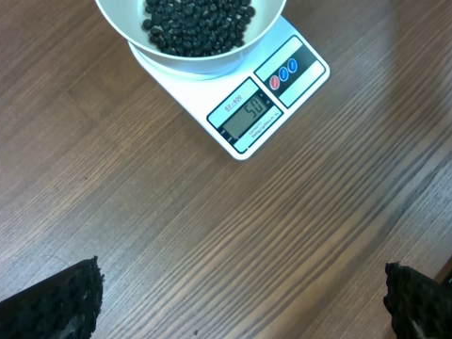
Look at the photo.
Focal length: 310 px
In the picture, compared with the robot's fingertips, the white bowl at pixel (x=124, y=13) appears higher.
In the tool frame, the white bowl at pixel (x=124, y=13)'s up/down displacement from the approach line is 7.9 cm up.
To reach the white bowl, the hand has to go left.
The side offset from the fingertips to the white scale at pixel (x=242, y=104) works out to 0.9 cm to the left.
